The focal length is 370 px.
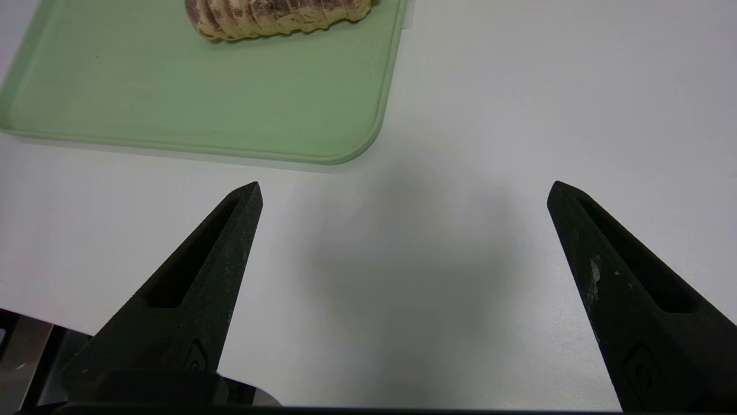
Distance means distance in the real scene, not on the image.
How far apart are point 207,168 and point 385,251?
15.1cm

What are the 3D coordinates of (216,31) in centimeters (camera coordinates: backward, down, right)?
(-28.6, -13.7, -12.0)

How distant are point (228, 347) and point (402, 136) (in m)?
0.174

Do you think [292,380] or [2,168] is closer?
[292,380]

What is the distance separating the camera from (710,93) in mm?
199

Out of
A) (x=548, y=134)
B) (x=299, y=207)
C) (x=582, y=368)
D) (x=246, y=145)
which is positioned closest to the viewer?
(x=582, y=368)

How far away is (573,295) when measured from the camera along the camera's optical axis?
191 mm

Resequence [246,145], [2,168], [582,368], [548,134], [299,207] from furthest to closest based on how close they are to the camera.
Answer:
[2,168]
[246,145]
[299,207]
[548,134]
[582,368]

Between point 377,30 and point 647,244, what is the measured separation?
8.39 inches

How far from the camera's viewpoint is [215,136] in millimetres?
280

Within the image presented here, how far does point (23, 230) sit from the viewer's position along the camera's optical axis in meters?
0.313

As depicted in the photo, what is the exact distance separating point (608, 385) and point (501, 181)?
0.114 metres

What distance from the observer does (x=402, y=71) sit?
0.253 meters

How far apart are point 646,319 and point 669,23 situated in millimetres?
226

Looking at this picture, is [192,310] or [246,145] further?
[246,145]

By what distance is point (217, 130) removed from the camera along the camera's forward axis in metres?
0.281

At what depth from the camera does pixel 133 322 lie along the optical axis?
6.9 centimetres

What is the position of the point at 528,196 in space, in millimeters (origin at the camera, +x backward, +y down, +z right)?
(-210, -8, 89)

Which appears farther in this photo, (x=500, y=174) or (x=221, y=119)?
(x=221, y=119)

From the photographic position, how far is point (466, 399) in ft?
0.630

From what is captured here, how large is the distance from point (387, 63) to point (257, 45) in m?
0.111

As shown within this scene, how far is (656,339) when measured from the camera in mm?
69

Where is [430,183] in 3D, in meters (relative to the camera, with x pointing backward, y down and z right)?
(-0.227, -0.016, 0.036)
